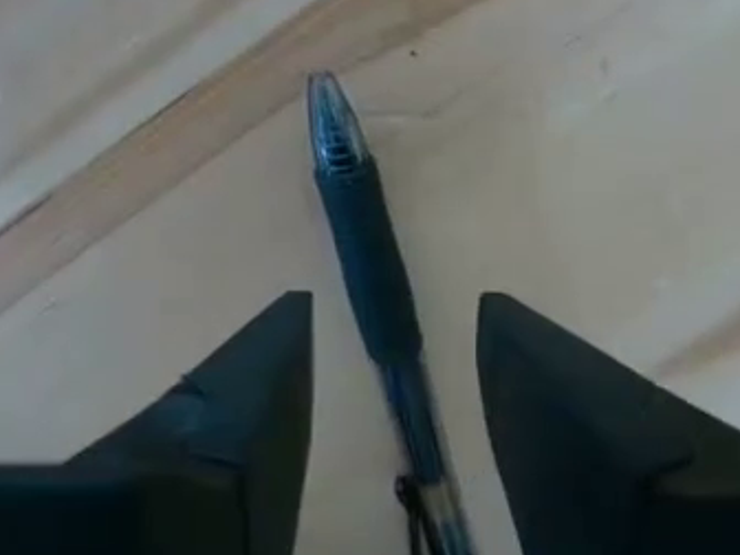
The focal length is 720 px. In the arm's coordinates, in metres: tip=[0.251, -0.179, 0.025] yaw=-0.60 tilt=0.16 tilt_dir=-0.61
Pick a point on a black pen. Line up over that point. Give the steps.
Black pen: at (368, 245)
Spot straight below the gripper: (382, 283)
Gap right in the image ≈ -0.002 m
Gap up in the image ≈ 0.007 m
Image right, in the arm's axes = (cos(yaw), sin(yaw)) = (cos(-0.60), sin(-0.60)) = (0.825, -0.565)
Image up, in the arm's axes = (-sin(yaw), cos(yaw)) = (0.565, 0.825)
Move = gap right · image right + gap up · image up = -0.002 · (0.825, -0.565) + 0.007 · (0.565, 0.825) = (0.002, 0.007) m
New position = tip + move = (0.251, -0.179) + (0.002, 0.007) = (0.253, -0.172) m
Length of the move = √(0.002² + 0.007²) = 0.007 m
Lined up before the move (within 0.02 m)? 0.007 < 0.02, so yes
